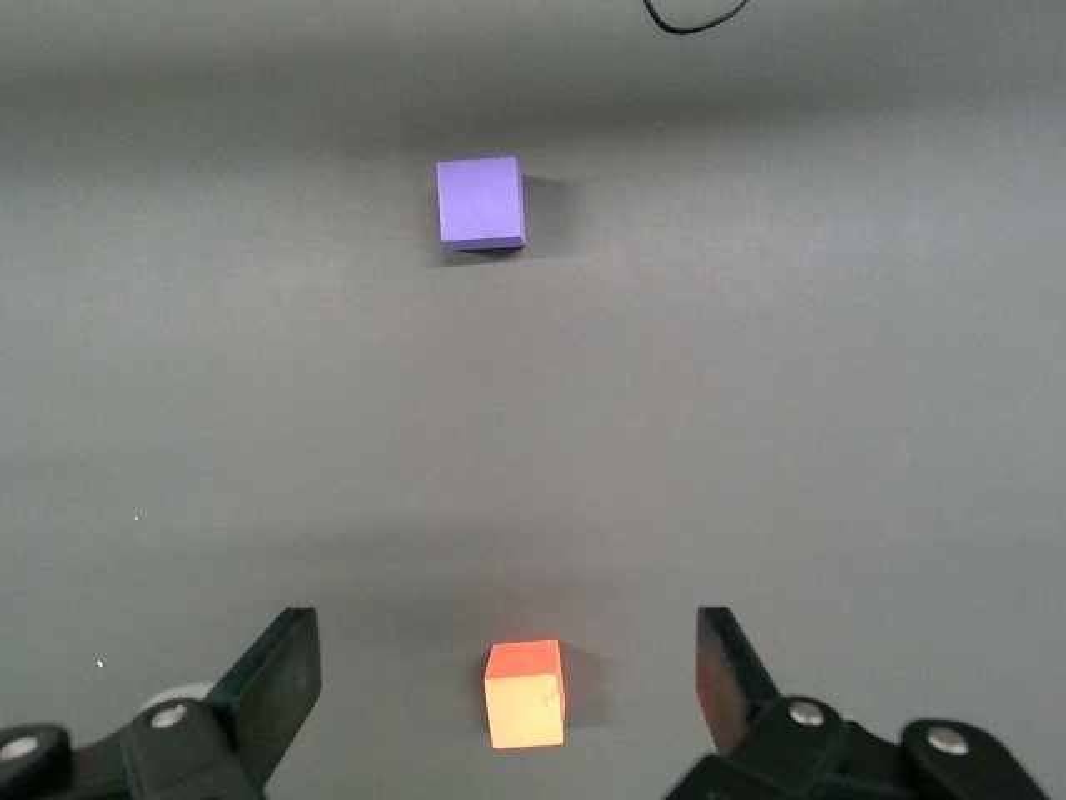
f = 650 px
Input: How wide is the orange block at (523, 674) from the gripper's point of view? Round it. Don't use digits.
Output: six centimetres
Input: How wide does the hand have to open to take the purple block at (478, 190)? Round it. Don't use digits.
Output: six centimetres
